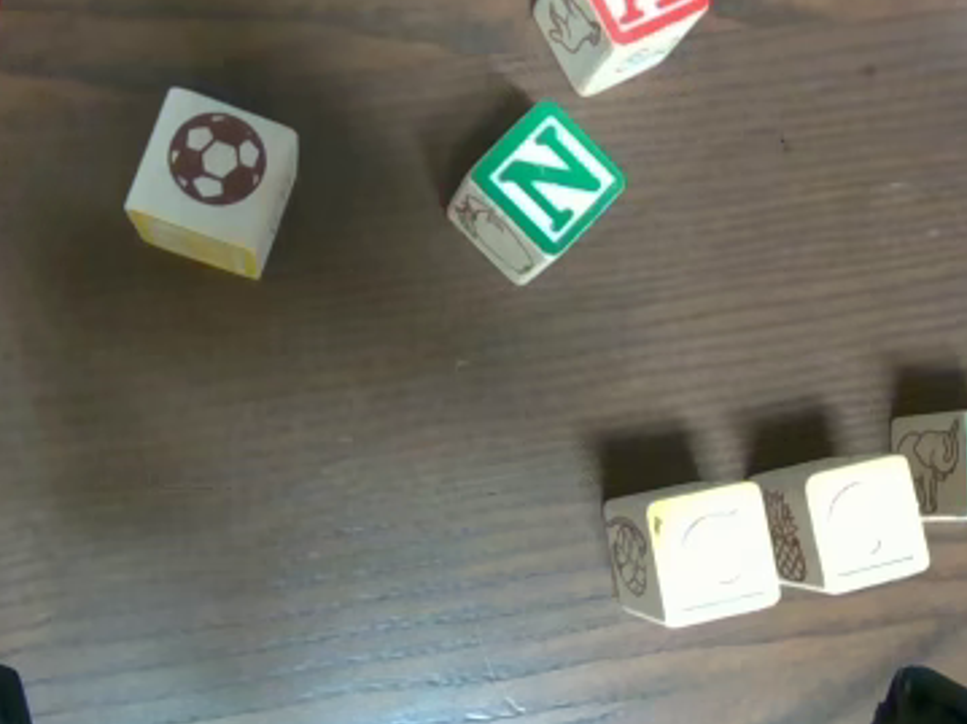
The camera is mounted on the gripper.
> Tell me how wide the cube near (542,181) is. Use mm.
39 millimetres, roughly.
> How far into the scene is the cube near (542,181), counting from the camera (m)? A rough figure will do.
Approximately 0.21 metres.
